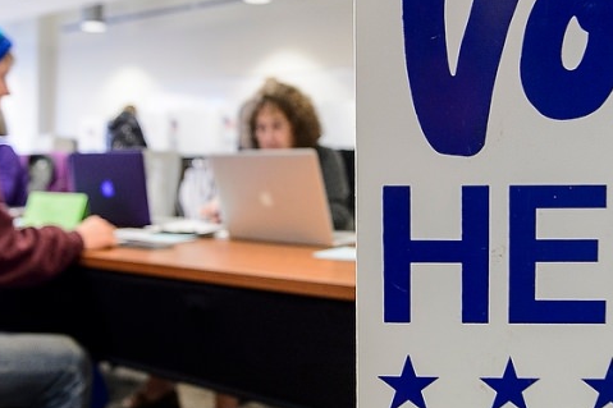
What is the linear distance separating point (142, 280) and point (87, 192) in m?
0.63

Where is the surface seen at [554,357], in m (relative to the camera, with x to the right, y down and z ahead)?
(0.21, 0.13, 0.54)

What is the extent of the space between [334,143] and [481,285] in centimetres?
532

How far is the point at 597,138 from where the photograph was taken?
0.52m

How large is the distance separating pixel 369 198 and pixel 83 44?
835cm

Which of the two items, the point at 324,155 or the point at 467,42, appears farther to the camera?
the point at 324,155

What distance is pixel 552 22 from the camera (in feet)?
1.69

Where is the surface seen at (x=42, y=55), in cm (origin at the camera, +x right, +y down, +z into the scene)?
(-355, -200, 796)

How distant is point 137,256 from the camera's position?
1477 mm

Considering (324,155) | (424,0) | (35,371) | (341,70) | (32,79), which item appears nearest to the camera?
(424,0)

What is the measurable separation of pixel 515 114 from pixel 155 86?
7.44 meters

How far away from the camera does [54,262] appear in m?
1.36

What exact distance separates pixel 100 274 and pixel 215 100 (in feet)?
18.9

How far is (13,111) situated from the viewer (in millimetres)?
8276

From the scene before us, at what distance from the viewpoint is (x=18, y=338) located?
4.60 feet

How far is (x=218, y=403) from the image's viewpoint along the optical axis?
2.01m

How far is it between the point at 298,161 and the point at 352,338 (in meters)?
0.47

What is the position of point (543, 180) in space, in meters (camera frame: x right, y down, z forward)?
(0.19, -0.02, 0.53)

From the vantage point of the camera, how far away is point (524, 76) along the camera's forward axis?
0.52 m

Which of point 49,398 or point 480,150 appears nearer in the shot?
point 480,150

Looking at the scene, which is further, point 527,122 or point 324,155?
point 324,155

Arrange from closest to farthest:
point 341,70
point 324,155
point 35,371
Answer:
1. point 35,371
2. point 324,155
3. point 341,70

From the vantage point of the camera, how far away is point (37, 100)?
803 cm
